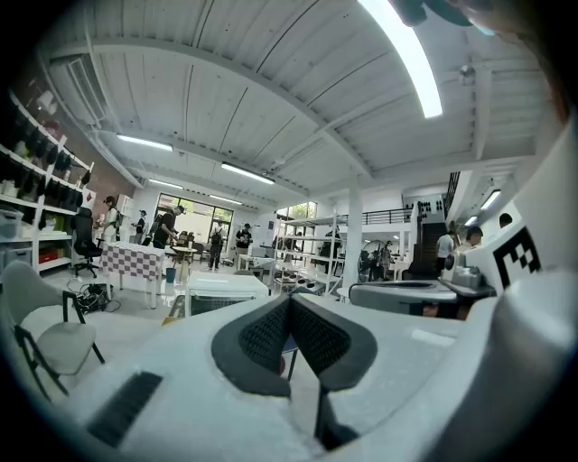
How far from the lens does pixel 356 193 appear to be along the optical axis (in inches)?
109.30

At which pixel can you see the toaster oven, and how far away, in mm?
(227, 291), 600 mm

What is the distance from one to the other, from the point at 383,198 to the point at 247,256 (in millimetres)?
8035

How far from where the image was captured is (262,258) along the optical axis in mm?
3492

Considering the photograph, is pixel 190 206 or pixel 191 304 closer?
pixel 191 304

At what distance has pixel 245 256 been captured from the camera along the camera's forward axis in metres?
3.375

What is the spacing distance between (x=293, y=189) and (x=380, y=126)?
8.470 feet

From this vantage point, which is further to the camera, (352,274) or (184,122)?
(352,274)

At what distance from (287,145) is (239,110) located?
3.288ft

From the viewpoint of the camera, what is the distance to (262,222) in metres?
5.167

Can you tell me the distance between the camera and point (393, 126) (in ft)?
4.499

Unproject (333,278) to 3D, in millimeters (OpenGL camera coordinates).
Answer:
(881, -1051, -2572)

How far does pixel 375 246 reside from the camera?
2051 mm

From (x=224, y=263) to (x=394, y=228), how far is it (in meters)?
8.754

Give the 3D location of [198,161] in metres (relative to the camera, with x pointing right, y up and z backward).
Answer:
(-2.303, 1.645, -2.857)

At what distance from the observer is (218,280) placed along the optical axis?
2.217ft

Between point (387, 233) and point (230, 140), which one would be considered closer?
point (230, 140)

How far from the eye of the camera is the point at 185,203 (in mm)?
4420
